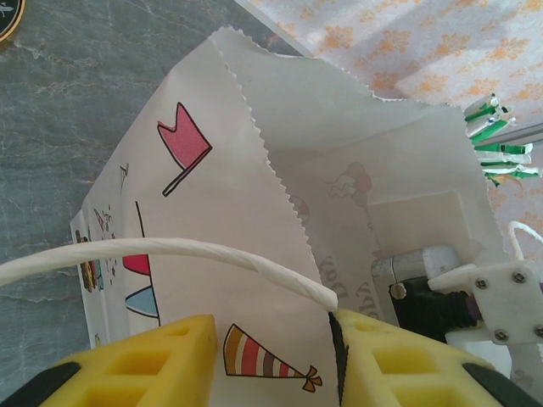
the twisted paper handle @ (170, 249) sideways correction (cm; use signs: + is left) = 2.6
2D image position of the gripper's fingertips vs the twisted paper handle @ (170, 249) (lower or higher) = lower
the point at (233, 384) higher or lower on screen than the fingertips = lower
